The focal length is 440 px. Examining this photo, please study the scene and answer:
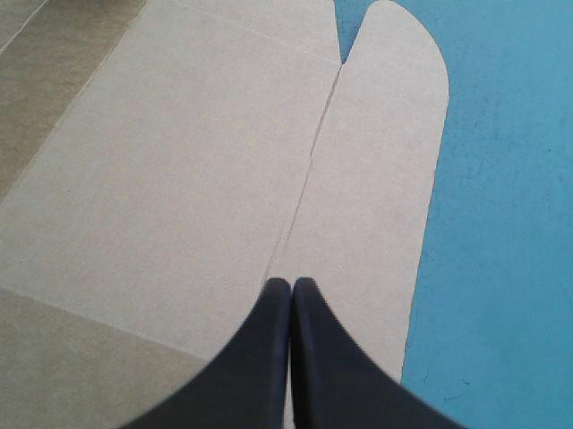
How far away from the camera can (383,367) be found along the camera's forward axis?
28.8cm

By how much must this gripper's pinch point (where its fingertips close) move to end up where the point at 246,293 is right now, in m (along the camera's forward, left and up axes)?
(0.176, 0.027, -0.035)

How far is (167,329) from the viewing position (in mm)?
280

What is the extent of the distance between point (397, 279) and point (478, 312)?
0.195 ft

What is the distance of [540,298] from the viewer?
1.060 feet

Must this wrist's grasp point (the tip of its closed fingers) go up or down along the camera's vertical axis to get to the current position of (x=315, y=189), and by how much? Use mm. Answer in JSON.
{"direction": "up", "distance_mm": 36}

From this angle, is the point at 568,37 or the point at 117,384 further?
the point at 568,37

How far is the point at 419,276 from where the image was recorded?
32.0 centimetres

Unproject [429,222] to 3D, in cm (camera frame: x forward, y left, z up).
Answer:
(34.3, -11.1, -2.2)

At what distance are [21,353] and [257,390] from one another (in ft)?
0.826

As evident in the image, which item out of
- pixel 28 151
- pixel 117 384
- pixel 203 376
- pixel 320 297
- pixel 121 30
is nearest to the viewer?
pixel 203 376

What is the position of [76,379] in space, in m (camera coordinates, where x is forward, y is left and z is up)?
(0.259, 0.121, -0.108)

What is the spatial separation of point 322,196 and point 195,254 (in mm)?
106

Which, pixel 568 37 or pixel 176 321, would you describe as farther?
pixel 568 37

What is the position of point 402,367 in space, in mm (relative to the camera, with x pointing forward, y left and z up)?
(289, -76, -113)

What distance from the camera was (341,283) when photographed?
31.1 cm

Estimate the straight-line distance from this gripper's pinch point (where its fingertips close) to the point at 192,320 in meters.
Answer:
0.180

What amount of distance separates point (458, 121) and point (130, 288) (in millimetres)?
303

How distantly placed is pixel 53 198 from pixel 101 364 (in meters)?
0.122

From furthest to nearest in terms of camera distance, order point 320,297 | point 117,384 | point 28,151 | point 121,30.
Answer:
point 121,30 → point 28,151 → point 117,384 → point 320,297

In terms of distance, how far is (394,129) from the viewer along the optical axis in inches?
15.02

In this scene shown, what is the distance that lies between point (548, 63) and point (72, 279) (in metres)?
0.466

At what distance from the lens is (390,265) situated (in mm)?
321

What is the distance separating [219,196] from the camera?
33.1 cm

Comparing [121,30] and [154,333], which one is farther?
[121,30]

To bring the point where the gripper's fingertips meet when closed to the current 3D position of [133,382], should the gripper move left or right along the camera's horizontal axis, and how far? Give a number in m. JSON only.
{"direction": "left", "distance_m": 0.090}

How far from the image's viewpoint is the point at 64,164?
32.7 centimetres
